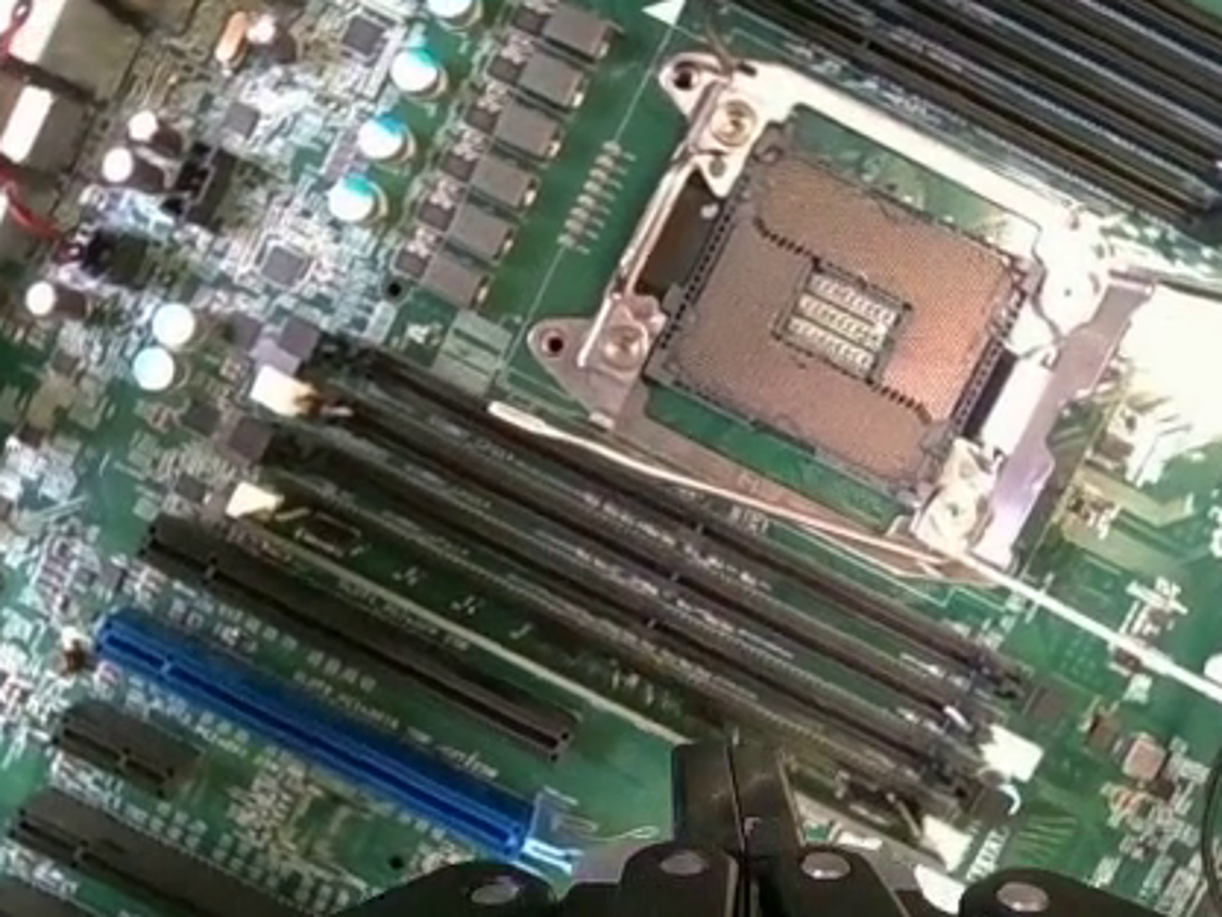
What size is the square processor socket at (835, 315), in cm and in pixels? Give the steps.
Actual size ≈ 5.8 cm
Edge pixels: (708, 256), (984, 385)
Size in the image = √((984 − 708)² + (385 − 256)²) = 305 px
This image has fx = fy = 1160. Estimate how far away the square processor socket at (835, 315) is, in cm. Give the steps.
Distance = focal length × actual size ÷ size in the image = 1160 × 5.8 ÷ 305 = 22.1 cm
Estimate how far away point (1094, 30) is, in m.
0.212
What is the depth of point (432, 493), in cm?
22.1
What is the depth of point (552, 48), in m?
0.217
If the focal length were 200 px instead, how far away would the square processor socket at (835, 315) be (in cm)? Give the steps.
Distance = focal length × actual size ÷ size in the image = 200 × 5.8 ÷ 305 = 3.8 cm
